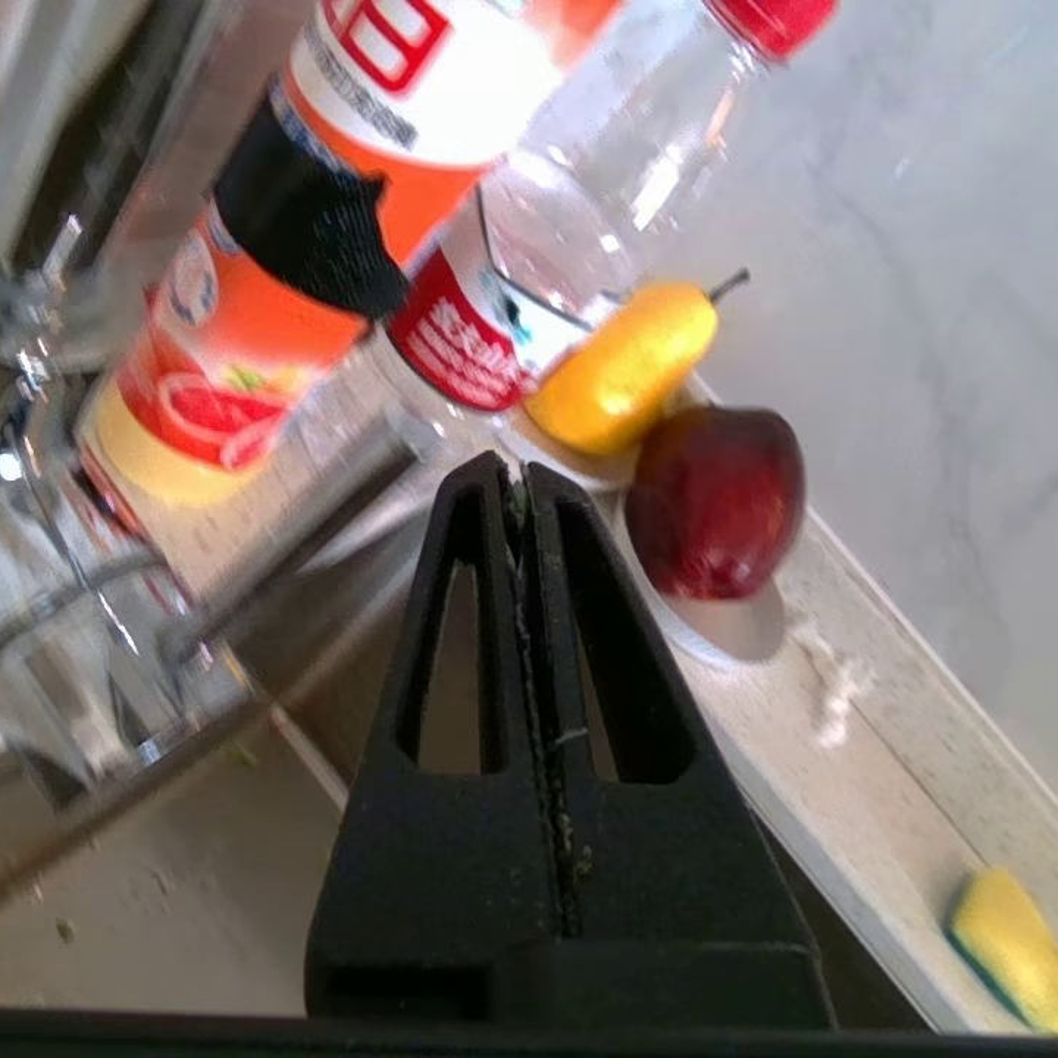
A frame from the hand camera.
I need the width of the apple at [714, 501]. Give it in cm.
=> 7.4 centimetres.
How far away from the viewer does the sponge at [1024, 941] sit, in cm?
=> 39.9 centimetres.
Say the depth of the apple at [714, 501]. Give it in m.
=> 0.390 metres.
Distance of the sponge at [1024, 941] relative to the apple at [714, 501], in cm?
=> 23.2 centimetres.
